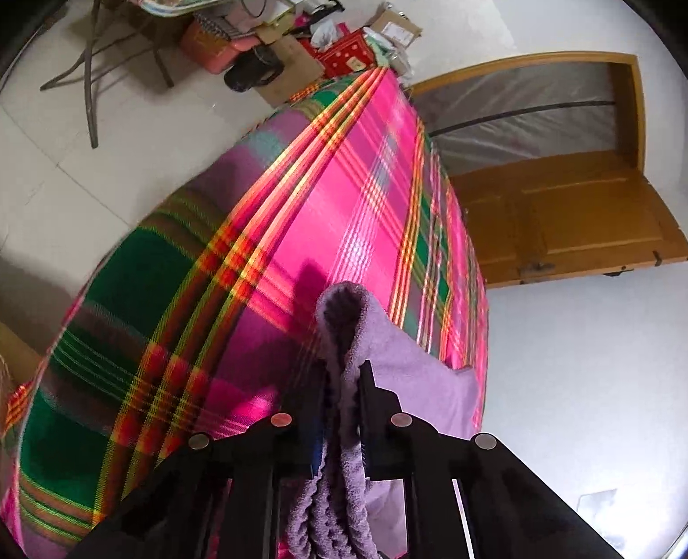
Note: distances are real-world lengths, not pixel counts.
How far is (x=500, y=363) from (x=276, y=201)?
135.3cm

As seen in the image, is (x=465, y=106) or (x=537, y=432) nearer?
(x=537, y=432)

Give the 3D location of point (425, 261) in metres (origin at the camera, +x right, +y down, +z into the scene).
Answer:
(0.097, -0.022, 0.313)

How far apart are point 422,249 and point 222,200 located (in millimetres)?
245

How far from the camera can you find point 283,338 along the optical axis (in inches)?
5.16

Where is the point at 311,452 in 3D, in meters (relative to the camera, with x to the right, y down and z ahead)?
(-0.010, 0.049, 0.066)

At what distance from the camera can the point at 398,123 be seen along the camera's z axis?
1.103 ft

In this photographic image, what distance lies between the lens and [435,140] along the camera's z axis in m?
1.63

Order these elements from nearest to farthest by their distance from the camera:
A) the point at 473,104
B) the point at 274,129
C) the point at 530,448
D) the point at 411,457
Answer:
the point at 411,457 → the point at 274,129 → the point at 530,448 → the point at 473,104

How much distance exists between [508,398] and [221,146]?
5.273ft

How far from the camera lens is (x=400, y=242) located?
26.2cm

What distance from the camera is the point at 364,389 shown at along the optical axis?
9.6 cm

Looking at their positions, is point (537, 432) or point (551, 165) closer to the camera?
point (537, 432)

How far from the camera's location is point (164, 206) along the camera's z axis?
9.5 cm

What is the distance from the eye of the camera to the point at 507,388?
1041mm

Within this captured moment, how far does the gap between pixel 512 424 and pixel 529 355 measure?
1.128ft

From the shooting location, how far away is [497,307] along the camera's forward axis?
4.275 ft

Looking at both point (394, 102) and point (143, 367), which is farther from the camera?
point (394, 102)

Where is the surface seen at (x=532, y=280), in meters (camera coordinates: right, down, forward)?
(0.863, -0.010, 1.031)

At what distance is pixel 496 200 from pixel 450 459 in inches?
68.10

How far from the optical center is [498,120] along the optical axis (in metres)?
1.33

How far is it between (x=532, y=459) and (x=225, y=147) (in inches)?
70.60

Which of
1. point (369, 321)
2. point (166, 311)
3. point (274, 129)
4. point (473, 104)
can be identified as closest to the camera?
point (166, 311)
